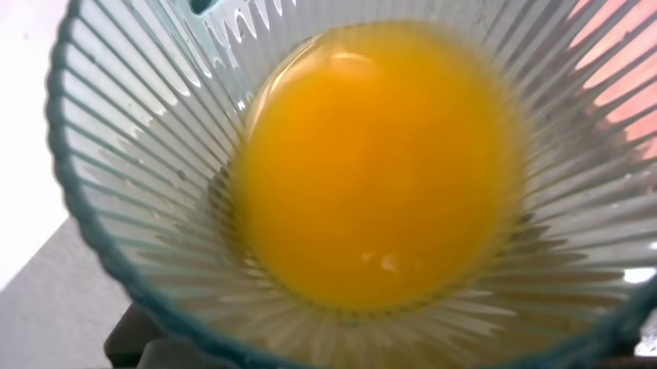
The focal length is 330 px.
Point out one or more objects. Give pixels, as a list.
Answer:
- juice (375, 163)

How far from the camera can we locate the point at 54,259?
0.422 m

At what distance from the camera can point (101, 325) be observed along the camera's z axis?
0.350m

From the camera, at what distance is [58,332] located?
0.386 meters

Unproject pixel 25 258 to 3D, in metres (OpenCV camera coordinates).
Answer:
(-0.406, 0.103, 0.449)

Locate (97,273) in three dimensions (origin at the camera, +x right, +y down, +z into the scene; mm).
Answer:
(-255, 102, 372)

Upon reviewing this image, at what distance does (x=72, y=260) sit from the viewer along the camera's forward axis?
0.401 meters

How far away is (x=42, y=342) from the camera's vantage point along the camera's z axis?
0.398 metres

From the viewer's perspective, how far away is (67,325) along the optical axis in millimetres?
380

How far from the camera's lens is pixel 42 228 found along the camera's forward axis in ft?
1.389

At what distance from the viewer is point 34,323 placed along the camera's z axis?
0.415m
